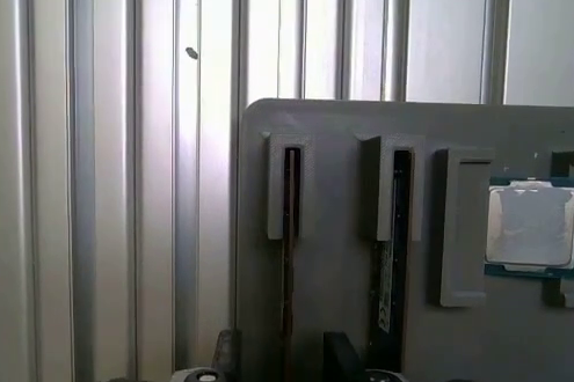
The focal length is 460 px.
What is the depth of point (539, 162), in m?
0.171
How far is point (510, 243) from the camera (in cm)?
16.8
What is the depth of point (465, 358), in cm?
17.8
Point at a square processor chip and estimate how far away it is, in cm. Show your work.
Location: (536, 215)
Opposite edges: (533, 276), (538, 179)
Span in the image = √((538 − 533)² + (276 − 179)²) = 97 px
True span ≈ 3.6 cm
Distance from the camera = focal length × true span / span in the image = 460 × 3.6 / 97 = 17.1 cm
